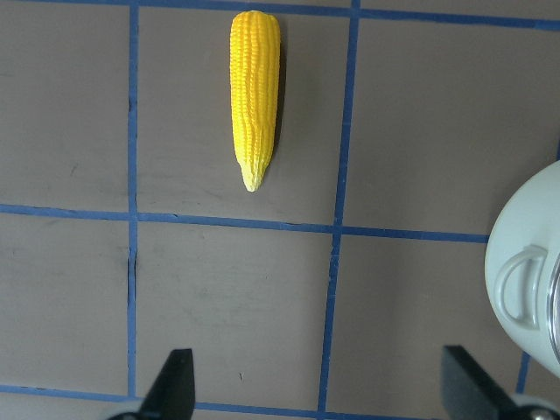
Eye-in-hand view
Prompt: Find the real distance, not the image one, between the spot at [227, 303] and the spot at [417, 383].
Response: roughly 10.0 inches

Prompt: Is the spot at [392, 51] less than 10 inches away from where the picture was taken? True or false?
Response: false

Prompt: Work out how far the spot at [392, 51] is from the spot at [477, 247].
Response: roughly 9.6 inches

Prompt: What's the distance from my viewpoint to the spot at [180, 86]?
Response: roughly 18.0 inches

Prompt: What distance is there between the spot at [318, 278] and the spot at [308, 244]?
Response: roughly 1.7 inches

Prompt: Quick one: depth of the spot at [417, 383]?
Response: roughly 19.7 inches

